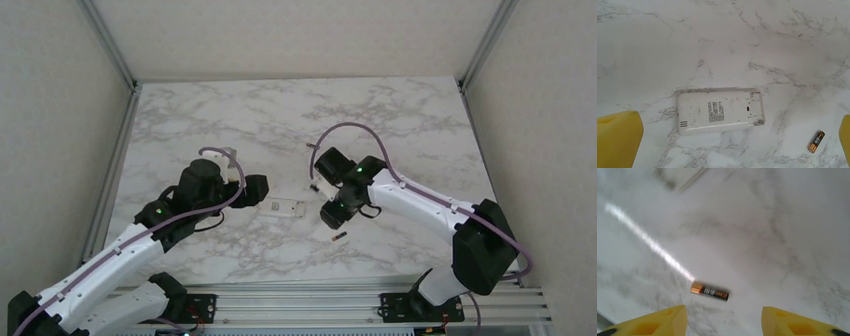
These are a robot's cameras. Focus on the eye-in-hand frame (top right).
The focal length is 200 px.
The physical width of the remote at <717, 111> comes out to 5.3 cm.
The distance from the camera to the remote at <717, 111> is 26.0 cm.
